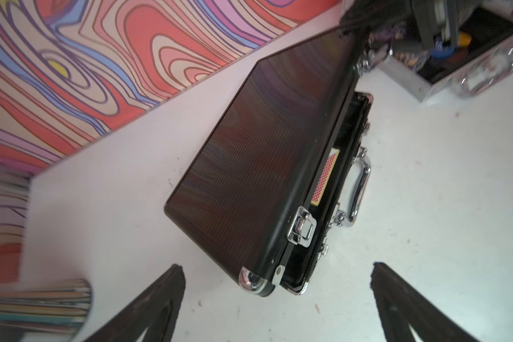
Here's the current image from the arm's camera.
How far off is the chrome handle at (x=466, y=91) from the fingertips in each gripper direction, in cm? Answer in JSON. Use signs: + is right and up and forward. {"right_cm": 32.8, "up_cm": 5.0, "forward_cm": 28.2}
